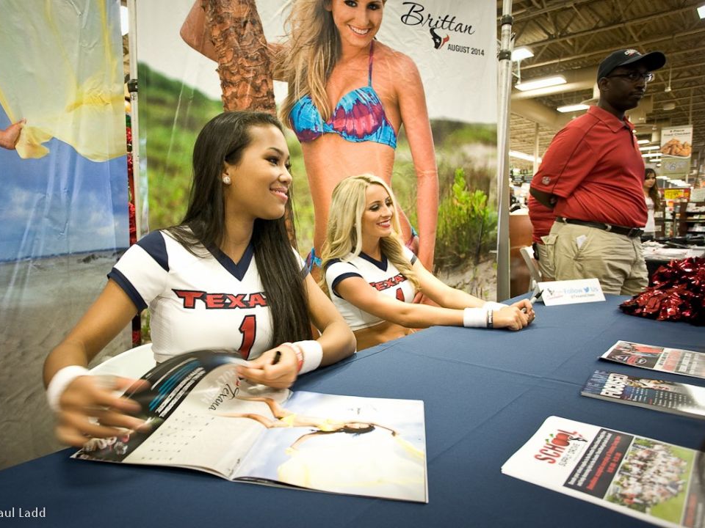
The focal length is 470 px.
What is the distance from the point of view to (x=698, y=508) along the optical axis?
0.53 metres

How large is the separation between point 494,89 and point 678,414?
2.59 meters

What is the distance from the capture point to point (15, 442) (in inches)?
61.4

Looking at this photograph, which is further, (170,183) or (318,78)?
(318,78)

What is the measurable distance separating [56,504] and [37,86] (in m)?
1.53

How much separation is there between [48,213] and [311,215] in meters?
1.15

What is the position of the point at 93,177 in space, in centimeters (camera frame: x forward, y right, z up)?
(174, -98, 33)

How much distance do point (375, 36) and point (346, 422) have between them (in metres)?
2.34

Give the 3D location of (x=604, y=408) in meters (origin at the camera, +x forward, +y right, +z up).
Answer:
(0.86, 0.45, -0.26)

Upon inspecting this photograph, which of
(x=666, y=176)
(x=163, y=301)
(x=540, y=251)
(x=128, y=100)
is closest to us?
(x=163, y=301)

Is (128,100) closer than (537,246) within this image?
Yes

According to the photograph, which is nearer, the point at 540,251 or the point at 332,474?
the point at 332,474

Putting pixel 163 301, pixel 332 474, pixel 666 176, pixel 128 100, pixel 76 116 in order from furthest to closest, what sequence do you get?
pixel 666 176
pixel 128 100
pixel 76 116
pixel 163 301
pixel 332 474

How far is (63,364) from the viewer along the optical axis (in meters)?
0.94

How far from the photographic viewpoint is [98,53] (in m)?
1.74

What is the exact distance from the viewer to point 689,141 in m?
7.73

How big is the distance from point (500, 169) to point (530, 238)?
6.70 ft

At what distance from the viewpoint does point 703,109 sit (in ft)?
45.1

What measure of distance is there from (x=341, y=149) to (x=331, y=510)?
82.3 inches

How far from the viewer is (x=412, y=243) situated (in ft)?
9.13

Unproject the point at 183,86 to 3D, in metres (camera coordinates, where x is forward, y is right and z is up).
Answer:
(1.98, -0.72, 0.76)

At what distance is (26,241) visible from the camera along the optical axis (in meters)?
1.57

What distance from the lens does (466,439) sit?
74cm
